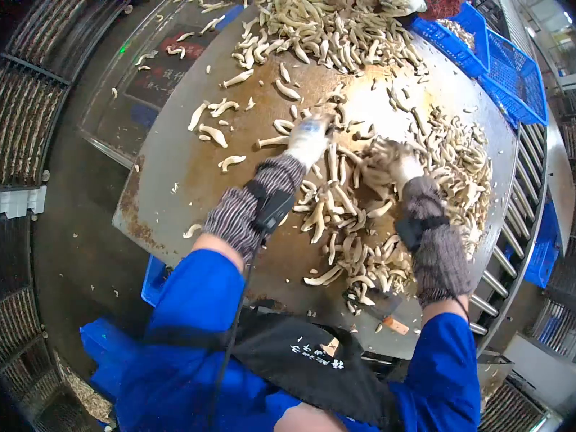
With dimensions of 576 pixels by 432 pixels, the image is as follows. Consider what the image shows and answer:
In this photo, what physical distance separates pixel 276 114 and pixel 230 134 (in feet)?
0.425

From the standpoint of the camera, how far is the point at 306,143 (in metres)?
0.422

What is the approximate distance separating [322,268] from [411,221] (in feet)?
0.882

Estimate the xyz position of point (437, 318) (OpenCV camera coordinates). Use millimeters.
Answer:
(230, 160, 255)

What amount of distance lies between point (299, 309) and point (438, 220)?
431 millimetres

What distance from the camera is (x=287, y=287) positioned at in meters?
0.576

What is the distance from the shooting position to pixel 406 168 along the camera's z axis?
433 millimetres

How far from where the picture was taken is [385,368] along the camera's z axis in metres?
0.628

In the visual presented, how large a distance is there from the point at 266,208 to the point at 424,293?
319 mm

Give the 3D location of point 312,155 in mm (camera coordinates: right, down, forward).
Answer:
(49, -121, 432)

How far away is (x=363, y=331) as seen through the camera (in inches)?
23.68

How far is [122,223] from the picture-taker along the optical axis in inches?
20.40

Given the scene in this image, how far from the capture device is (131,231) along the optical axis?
0.525 m

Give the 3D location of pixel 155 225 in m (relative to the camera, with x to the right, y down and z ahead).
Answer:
(-0.369, 0.028, 0.531)

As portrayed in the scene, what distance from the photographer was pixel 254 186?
15.18 inches

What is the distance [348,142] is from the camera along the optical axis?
0.551m

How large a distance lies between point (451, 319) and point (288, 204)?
0.324 meters

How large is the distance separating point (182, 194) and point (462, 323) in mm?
661
